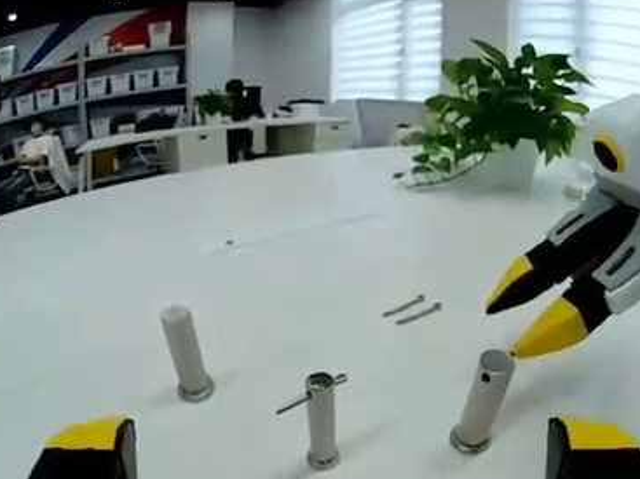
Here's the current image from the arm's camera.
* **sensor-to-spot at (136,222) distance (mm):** 581
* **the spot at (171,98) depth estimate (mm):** 4603
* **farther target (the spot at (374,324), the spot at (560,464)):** spot at (374,324)
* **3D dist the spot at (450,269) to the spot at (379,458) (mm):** 269
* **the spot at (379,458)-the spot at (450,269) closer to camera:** spot at (379,458)
